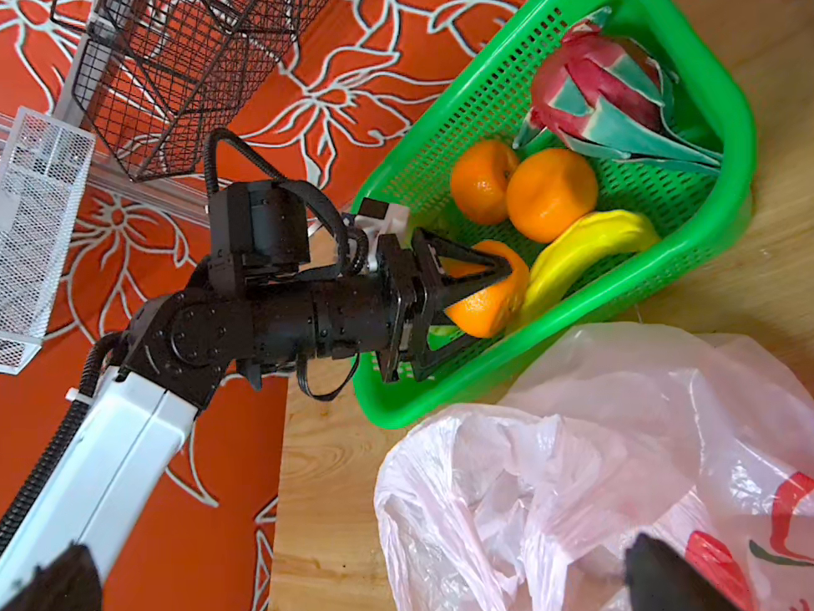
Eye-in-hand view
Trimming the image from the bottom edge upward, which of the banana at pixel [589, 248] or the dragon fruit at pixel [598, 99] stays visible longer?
the dragon fruit

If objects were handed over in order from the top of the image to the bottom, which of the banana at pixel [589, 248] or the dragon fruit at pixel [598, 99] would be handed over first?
the dragon fruit

